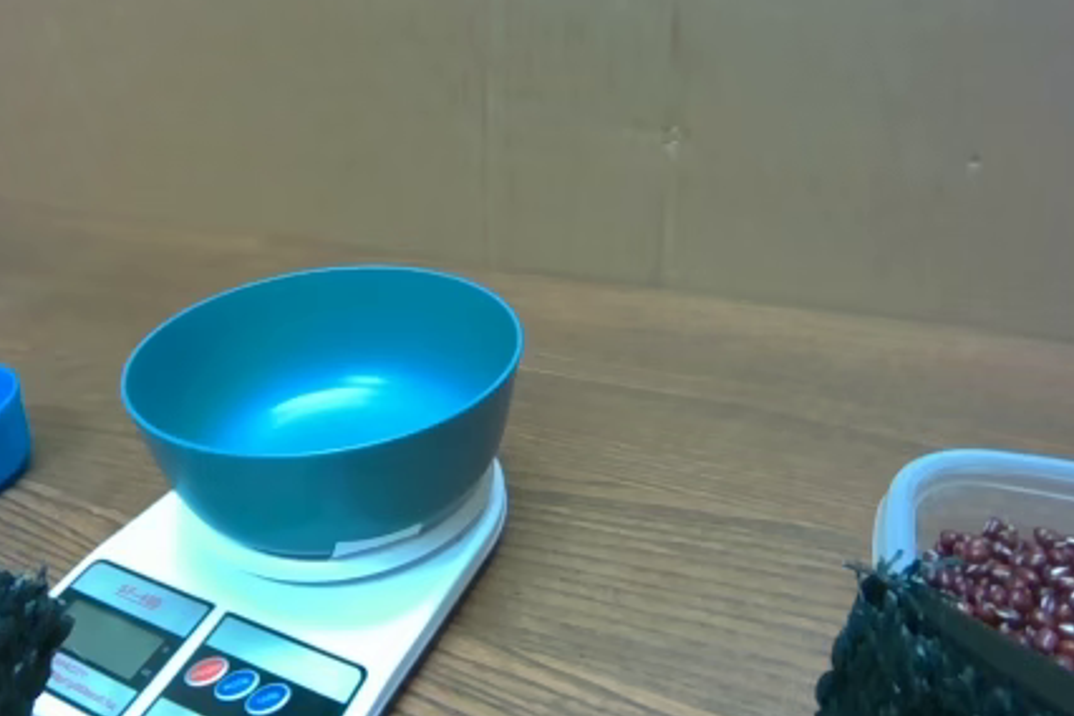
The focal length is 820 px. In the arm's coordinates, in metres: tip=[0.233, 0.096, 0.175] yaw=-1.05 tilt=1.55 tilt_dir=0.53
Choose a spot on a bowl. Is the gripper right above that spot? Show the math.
Bowl: pixel (316, 389)
Spot straight below the gripper: below the image
Offset right in the image ≈ -0.079 m
Offset up in the image ≈ 0.292 m
Image right, in the arm's axes = (cos(yaw), sin(yaw)) = (cos(-1.05), sin(-1.05)) = (0.498, -0.867)
Image up, in the arm's axes = (-sin(yaw), cos(yaw)) = (0.867, 0.498)
Move = offset right × image right + offset up × image up = -0.079 × (0.498, -0.867) + 0.292 × (0.867, 0.498) = (0.214, 0.214) m
Target = tip + move = (0.233, 0.096) + (0.214, 0.214) = (0.447, 0.310) m
Length of the move = √(0.214² + 0.214²) = 0.303 m
Lined up (within 0.02 m)? 0.303 ≥ 0.02, so no
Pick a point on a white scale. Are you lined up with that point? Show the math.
White scale: pixel (238, 656)
Spot straight below the gripper: below the image
Offset right in the image ≈ -0.089 m
Offset up in the image ≈ 0.147 m
Image right, in the arm's axes = (cos(yaw), sin(yaw)) = (cos(-1.05), sin(-1.05)) = (0.498, -0.867)
Image up, in the arm's axes = (-sin(yaw), cos(yaw)) = (0.867, 0.498)
Move = offset right × image right + offset up × image up = -0.089 × (0.498, -0.867) + 0.147 × (0.867, 0.498) = (0.083, 0.150) m
Target = tip + move = (0.233, 0.096) + (0.083, 0.150) = (0.316, 0.246) m
Length of the move = √(0.083² + 0.150²) = 0.171 m
Lined up (within 0.02 m)? 0.171 ≥ 0.02, so no
